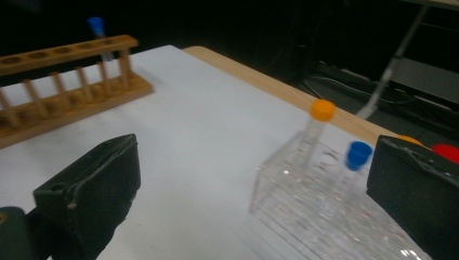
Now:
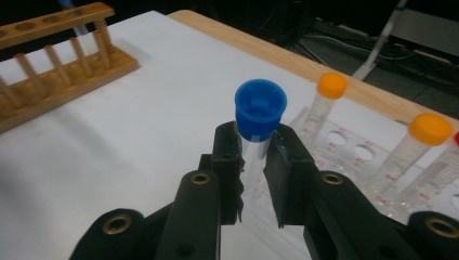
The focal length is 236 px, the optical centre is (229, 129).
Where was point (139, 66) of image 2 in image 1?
[153, 91]
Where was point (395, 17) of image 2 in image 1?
[394, 65]
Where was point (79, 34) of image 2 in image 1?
[106, 59]
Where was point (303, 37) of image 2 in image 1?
[307, 78]
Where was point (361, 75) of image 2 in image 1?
[363, 115]
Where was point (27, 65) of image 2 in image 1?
[59, 82]
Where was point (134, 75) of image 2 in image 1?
[149, 98]
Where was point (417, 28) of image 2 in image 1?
[415, 76]
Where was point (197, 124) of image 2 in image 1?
[202, 143]
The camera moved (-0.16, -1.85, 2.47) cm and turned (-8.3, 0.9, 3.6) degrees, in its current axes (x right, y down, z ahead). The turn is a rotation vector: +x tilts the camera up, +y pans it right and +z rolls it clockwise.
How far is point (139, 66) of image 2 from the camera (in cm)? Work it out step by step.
Match in image 1: (153, 91)
Lens distortion: small
Corrected for the turn = (153, 91) rotated by (8.3, -0.9, -3.6) degrees = (143, 60)
Shift in y = 60 − 66 = -6 px, too small to triangulate
Depth ≈ 38.7 cm
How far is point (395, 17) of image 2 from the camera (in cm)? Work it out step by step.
Match in image 1: (394, 65)
Lens distortion: small
Corrected for the turn = (394, 65) rotated by (8.3, -0.9, -3.6) degrees = (392, 17)
Shift in x = 392 − 395 = -3 px, too small to triangulate
Depth ≈ 129.9 cm
